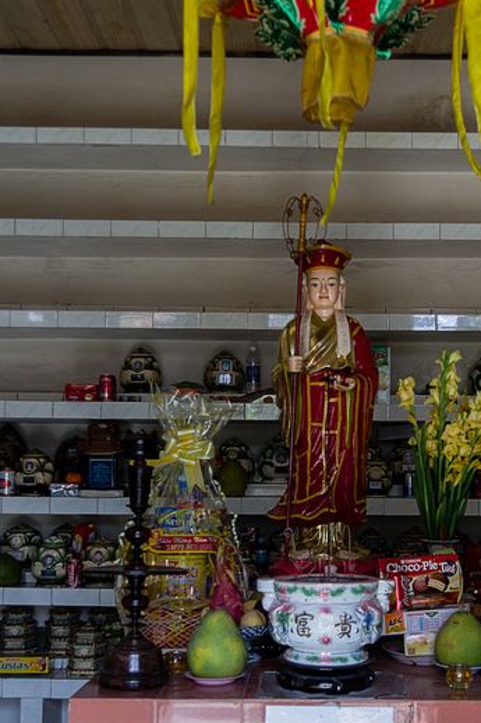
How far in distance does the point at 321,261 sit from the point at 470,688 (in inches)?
54.4

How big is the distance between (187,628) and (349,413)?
0.86 m

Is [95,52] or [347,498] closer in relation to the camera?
[347,498]

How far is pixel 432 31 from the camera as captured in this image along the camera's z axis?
4.02 metres

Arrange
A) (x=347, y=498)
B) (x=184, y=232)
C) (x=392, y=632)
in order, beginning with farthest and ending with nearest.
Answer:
(x=184, y=232) > (x=347, y=498) > (x=392, y=632)

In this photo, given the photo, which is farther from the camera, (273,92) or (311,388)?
(273,92)

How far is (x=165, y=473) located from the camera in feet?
8.75

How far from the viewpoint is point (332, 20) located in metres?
2.41

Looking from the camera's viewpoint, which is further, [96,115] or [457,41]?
[96,115]

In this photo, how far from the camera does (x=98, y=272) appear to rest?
431 centimetres

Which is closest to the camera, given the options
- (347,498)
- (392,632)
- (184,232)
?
(392,632)

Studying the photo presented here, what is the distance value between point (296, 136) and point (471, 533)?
172cm

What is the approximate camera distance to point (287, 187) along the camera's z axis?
4266 mm

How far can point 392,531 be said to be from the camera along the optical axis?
4.01 m

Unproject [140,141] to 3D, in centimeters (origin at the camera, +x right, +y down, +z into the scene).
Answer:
(-37, -81, 385)

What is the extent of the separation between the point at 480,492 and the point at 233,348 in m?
1.18

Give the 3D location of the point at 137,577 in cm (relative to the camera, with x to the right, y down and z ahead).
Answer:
(-22, 47, 217)

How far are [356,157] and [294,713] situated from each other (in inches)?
97.7

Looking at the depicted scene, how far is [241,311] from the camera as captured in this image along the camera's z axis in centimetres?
405

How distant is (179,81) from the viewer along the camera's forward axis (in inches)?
171

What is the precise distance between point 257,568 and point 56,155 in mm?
1818

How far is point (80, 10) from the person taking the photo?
3958mm

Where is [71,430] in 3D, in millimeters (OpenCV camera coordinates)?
(-694, 288, 4214)
